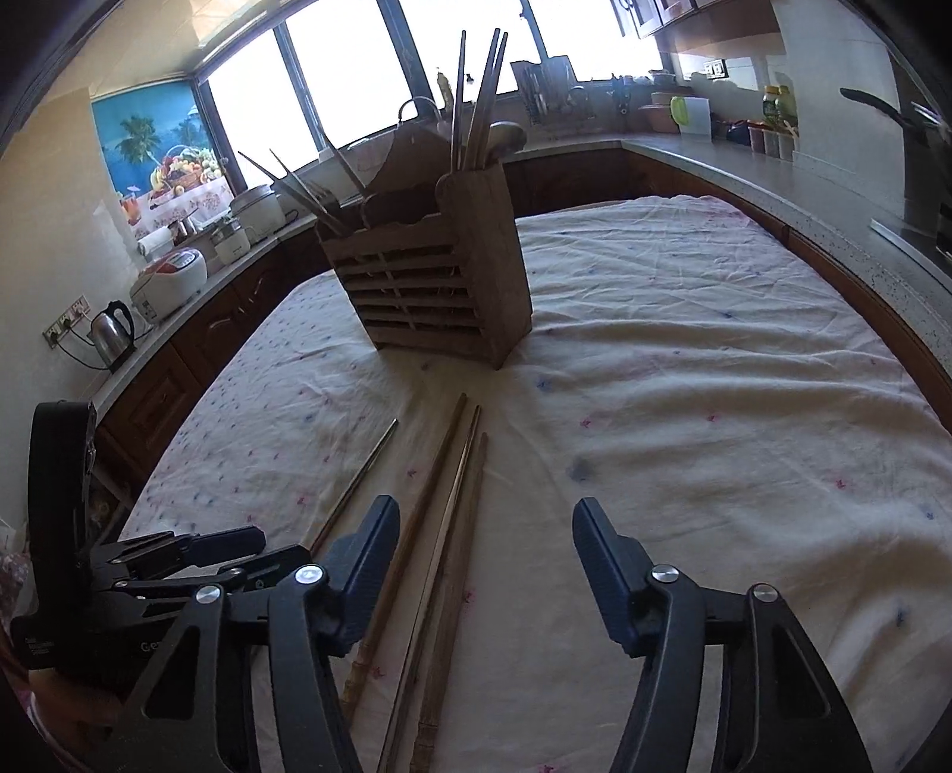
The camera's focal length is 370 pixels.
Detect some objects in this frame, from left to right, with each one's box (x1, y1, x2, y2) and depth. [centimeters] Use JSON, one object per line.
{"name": "white rice cooker", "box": [230, 184, 286, 244], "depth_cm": 140.9}
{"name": "wooden utensil holder", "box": [324, 164, 532, 369], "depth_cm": 22.5}
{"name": "wooden chopstick", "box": [409, 433, 488, 773], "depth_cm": 15.8}
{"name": "wooden chopstick", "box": [462, 27, 500, 171], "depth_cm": 17.4}

